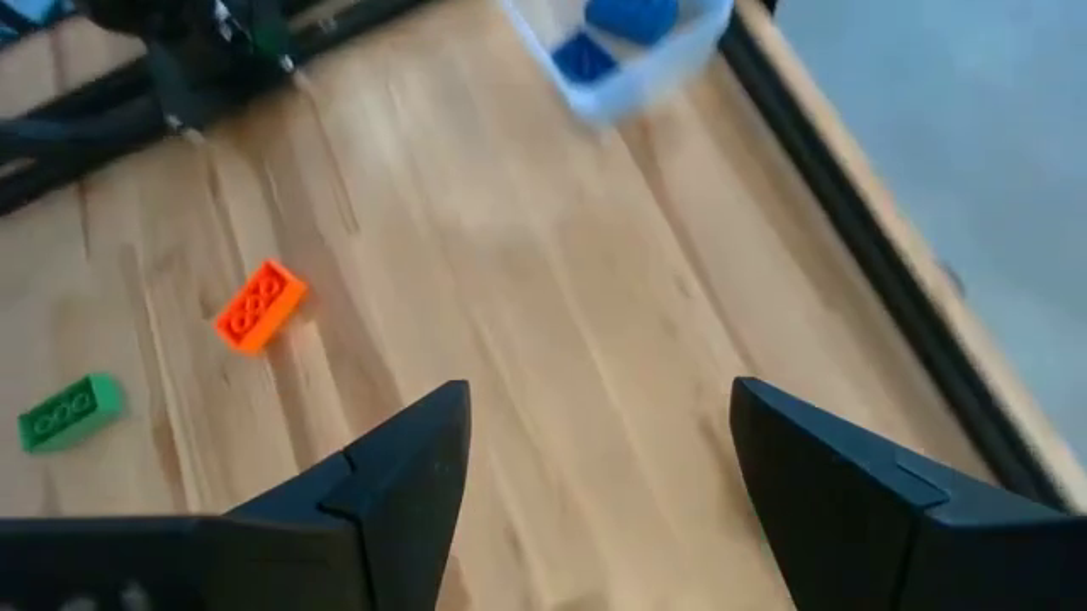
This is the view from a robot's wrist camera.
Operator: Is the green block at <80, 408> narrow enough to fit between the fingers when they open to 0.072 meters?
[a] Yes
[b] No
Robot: [a]
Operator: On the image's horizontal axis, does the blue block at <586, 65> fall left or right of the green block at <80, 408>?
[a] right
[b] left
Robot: [a]
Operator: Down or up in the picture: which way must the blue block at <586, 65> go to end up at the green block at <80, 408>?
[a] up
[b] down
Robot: [b]
